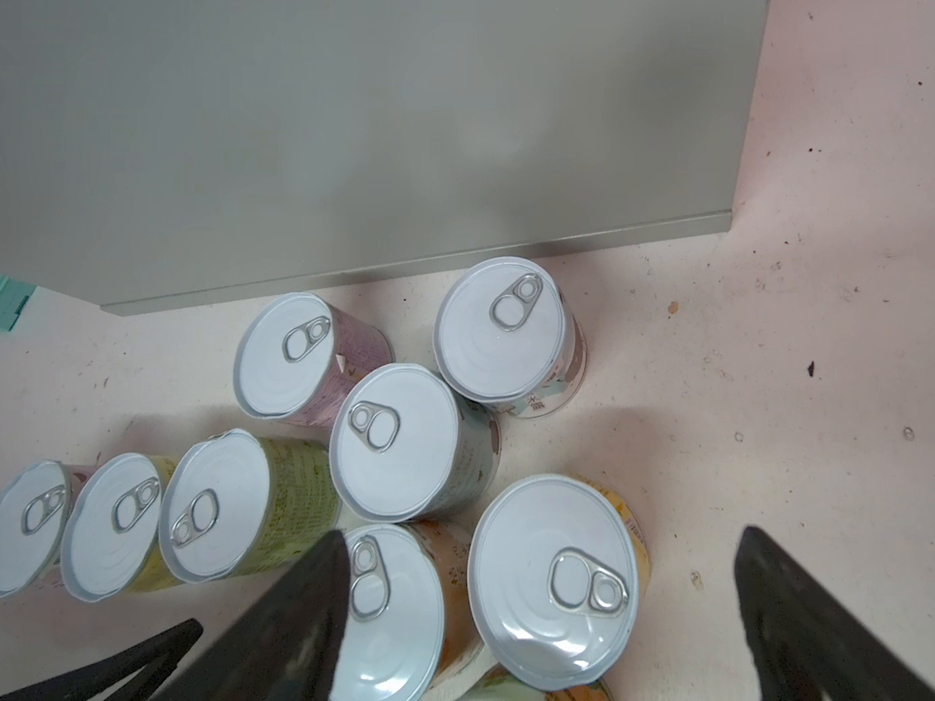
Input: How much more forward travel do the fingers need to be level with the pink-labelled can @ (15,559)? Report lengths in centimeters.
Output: around 12.5cm
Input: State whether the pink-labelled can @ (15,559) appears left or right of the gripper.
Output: left
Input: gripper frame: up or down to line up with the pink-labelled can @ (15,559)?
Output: down
